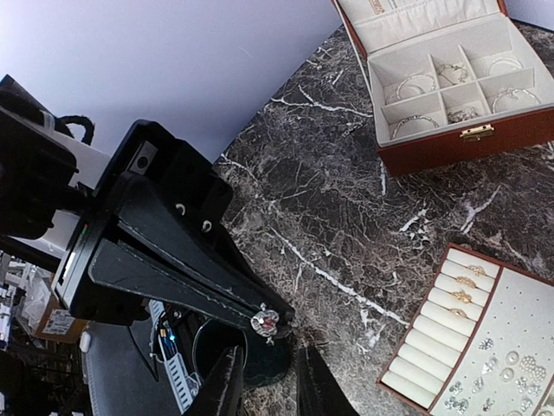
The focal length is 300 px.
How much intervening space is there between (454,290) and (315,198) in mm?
232

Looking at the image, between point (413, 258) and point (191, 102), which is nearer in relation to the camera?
point (413, 258)

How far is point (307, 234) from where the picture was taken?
0.399 metres

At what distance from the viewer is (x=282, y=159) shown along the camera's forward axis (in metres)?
0.497

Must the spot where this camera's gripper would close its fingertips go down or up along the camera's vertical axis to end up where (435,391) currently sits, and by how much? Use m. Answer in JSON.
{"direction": "down", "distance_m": 0.110}

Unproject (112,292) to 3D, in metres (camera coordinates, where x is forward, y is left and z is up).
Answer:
(0.126, 0.075, -0.040)

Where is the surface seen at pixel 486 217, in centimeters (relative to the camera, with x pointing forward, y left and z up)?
(25.4, -23.0, -1.0)

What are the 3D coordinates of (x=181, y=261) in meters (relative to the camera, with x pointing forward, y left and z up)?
(0.103, 0.032, -0.019)

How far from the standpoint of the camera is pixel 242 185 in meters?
0.535

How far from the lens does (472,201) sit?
27.2cm

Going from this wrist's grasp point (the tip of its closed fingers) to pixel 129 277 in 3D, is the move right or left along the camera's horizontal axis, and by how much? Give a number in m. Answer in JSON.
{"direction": "left", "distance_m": 0.054}

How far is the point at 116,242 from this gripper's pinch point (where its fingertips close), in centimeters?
7.8

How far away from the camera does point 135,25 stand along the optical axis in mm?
449

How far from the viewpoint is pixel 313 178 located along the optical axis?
436 mm

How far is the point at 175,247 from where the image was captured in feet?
0.341

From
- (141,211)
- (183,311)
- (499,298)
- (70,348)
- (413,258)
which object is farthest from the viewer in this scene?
(70,348)

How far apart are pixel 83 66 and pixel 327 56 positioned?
0.486 m

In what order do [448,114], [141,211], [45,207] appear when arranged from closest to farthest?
[45,207], [141,211], [448,114]

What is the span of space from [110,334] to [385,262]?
665 mm

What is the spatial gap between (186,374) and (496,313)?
0.436m

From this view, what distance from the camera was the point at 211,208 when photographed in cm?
16.6

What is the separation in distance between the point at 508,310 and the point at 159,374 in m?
0.529

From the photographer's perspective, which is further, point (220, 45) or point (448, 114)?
point (220, 45)

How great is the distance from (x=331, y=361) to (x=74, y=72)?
0.626m

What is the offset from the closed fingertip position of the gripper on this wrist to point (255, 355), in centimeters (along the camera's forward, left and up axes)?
(19.2, 1.4, -10.2)

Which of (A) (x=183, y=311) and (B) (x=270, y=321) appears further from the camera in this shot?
(A) (x=183, y=311)

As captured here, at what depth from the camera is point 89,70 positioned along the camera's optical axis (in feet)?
1.475
